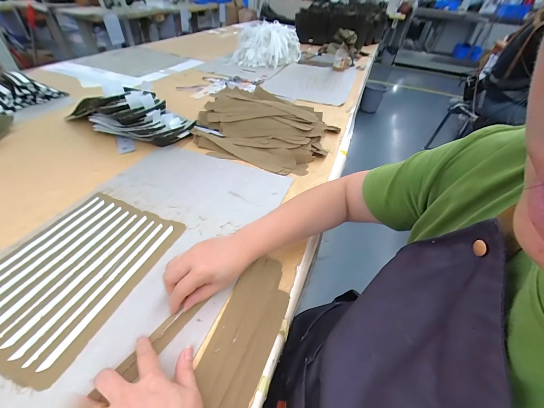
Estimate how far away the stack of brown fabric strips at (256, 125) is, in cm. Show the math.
Edge pixels: (204, 105), (326, 154)
Actual size ≈ 35.9 cm
Size in pixels = √((326 − 204)² + (154 − 105)²) = 131 px
Focal length ≈ 250 px
Depth = focal length × actual size / size in pixels = 250 × 35.9 / 131 = 68.5 cm
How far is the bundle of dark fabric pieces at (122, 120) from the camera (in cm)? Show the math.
Edge pixels: (80, 100), (192, 128)
Actual size ≈ 30.1 cm
Size in pixels = √((192 − 80)² + (128 − 100)²) = 115 px
Depth = focal length × actual size / size in pixels = 250 × 30.1 / 115 = 65.4 cm
